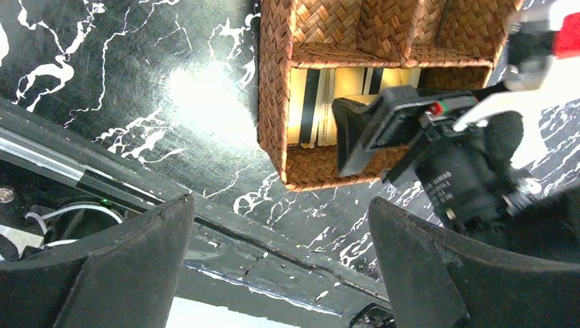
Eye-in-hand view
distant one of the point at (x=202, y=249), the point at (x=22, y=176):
the point at (x=202, y=249)
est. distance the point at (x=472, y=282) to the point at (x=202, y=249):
35 cm
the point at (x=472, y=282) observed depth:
7 cm
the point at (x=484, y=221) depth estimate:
18 cm
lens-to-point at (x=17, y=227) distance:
28 cm
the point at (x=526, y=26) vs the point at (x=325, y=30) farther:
the point at (x=325, y=30)
